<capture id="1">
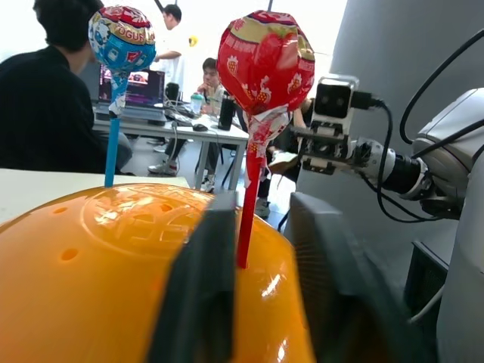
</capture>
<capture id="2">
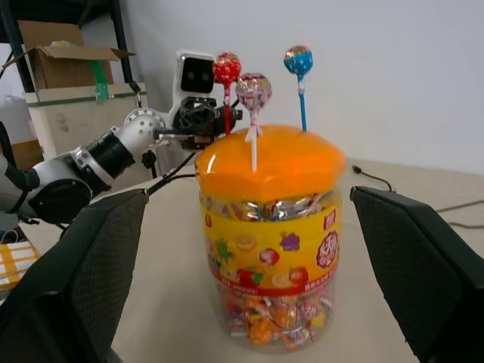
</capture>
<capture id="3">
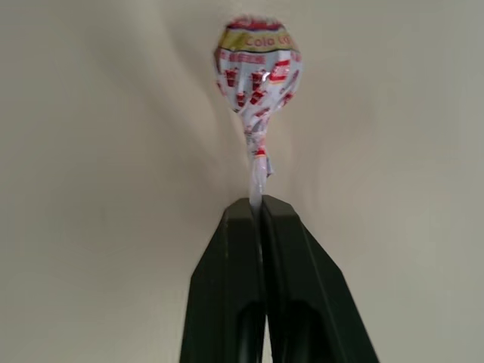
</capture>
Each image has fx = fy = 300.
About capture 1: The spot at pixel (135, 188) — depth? 17.2 cm
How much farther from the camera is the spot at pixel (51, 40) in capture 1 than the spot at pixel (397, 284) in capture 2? 82.7 cm
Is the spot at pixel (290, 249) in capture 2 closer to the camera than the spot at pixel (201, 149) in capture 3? No
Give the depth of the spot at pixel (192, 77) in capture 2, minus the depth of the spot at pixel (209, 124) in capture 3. 24.8 cm
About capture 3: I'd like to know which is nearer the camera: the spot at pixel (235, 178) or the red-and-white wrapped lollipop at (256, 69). The red-and-white wrapped lollipop at (256, 69)
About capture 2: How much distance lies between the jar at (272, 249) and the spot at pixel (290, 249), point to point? 1.4 cm
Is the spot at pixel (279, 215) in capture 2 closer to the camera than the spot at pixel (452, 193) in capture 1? Yes
